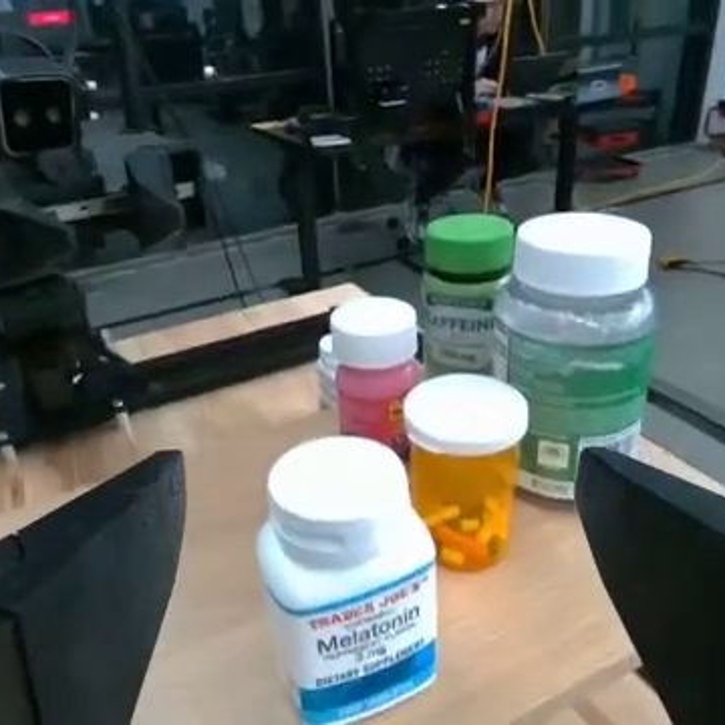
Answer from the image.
The white-capped pink bottle located at [373, 377] within 30 cm of the fingers' ends? Format: JSON
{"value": true}
What distance along the pointing axis separates the jaws from the blue-and-white label, in cm? Format: JSON
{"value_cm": 5.5}
how far do the fingers have to go forward to get to the white-capped orange bottle located at [464, 470]
Use cm. Format: JSON
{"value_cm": 11.0}
teleop check: sideways distance from claw to the white-capped orange bottle located at [464, 470], in cm? Format: JSON Count right as positive.
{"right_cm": 3.6}
